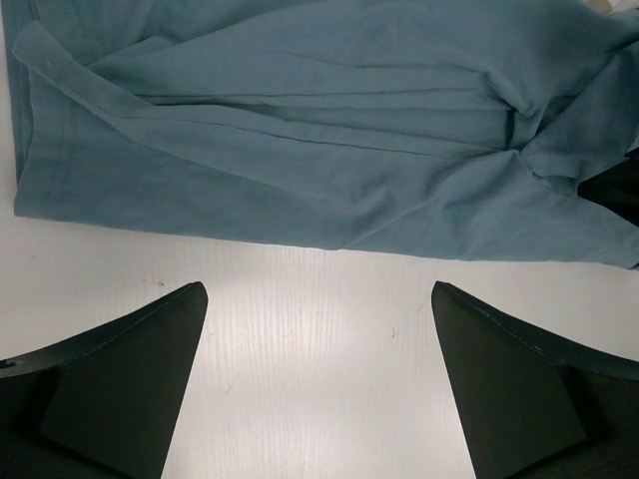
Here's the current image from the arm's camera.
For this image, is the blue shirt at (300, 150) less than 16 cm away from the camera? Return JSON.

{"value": false}

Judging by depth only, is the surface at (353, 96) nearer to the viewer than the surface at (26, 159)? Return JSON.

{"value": false}

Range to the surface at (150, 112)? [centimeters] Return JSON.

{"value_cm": 23}

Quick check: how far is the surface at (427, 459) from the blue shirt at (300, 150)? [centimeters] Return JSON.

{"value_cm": 34}

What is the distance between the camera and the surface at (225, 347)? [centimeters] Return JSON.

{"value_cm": 32}

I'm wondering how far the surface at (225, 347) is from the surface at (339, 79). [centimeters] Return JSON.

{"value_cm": 23}

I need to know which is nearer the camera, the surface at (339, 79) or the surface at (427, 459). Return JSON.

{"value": "surface at (339, 79)"}

